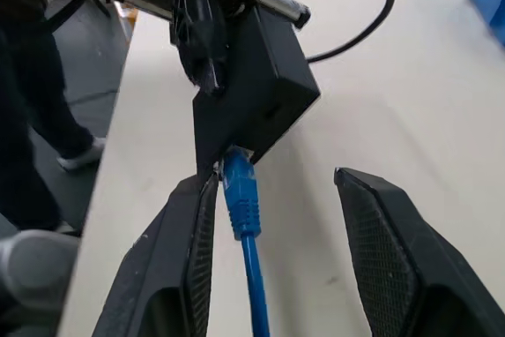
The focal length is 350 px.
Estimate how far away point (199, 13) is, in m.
0.14
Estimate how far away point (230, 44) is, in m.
0.14
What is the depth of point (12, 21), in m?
0.25
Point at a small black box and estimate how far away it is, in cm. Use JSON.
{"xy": [273, 87], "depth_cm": 11.5}
